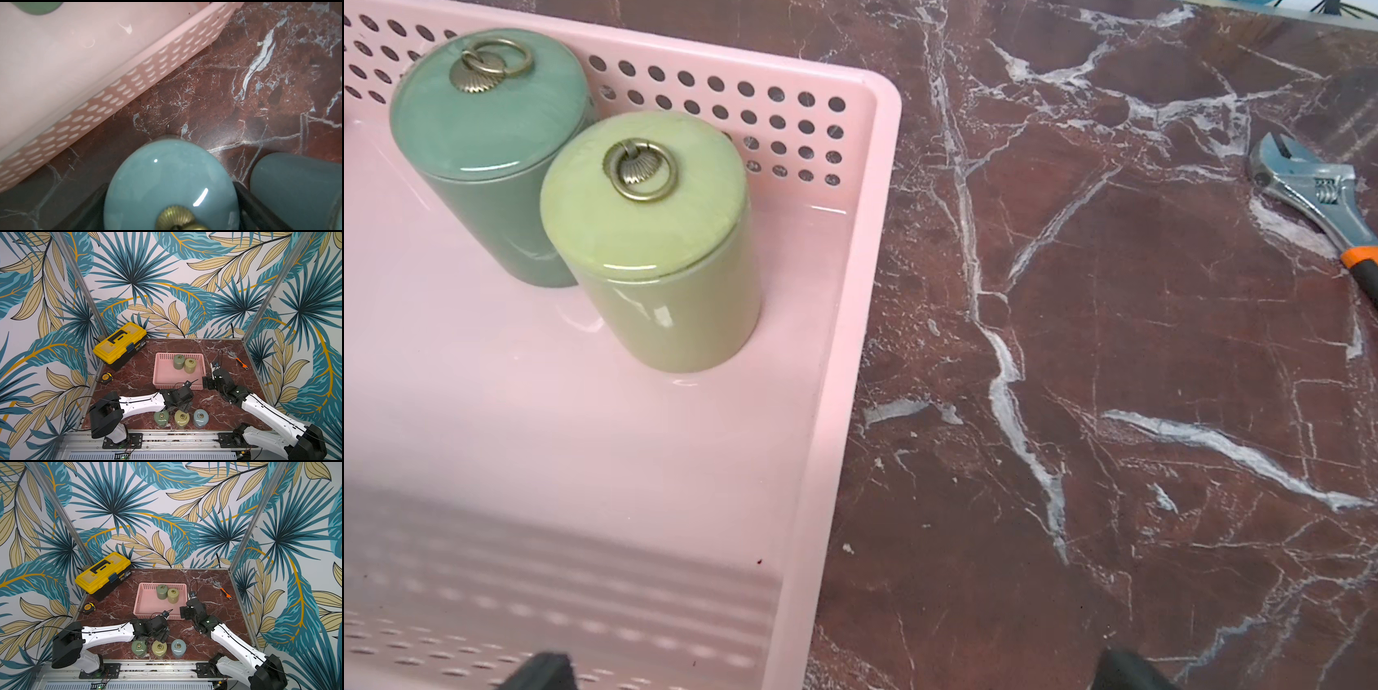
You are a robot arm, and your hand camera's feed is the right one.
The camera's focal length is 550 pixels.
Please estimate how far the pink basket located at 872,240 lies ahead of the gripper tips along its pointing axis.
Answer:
That'd be 15.1 centimetres.
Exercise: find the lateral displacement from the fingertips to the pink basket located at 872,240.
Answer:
Maybe 1.4 centimetres right.
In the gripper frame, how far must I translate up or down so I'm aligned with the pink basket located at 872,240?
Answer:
Shift 3.3 centimetres up to line up.
